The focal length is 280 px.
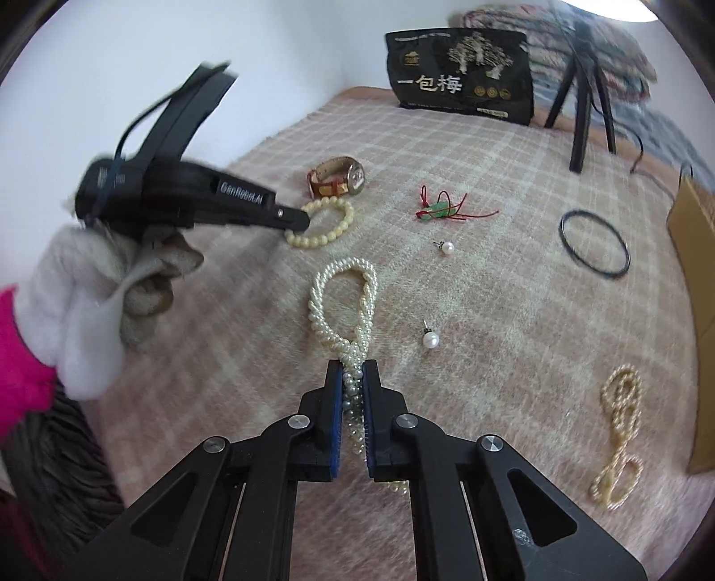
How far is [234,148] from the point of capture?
1.344ft

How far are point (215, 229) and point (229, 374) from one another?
19.0cm

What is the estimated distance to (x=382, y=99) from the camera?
1.421 feet

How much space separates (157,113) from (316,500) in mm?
513

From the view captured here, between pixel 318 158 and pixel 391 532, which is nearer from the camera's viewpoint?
pixel 391 532

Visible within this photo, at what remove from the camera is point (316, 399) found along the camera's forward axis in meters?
0.092

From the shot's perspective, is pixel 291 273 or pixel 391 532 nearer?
pixel 391 532

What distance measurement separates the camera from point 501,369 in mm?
124

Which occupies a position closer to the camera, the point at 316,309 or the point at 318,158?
the point at 316,309

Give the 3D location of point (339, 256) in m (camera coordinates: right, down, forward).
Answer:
(-0.009, -0.030, 0.202)

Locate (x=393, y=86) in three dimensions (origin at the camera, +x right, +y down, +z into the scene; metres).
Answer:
(0.071, -0.356, 0.361)

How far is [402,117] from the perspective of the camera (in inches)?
13.85

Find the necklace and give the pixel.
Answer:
(344,304)

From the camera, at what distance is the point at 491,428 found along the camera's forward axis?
10.9 centimetres

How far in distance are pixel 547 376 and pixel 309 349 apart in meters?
0.138

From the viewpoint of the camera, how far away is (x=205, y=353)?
0.606ft

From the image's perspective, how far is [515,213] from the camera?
0.184 meters

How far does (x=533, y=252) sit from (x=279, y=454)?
0.189m
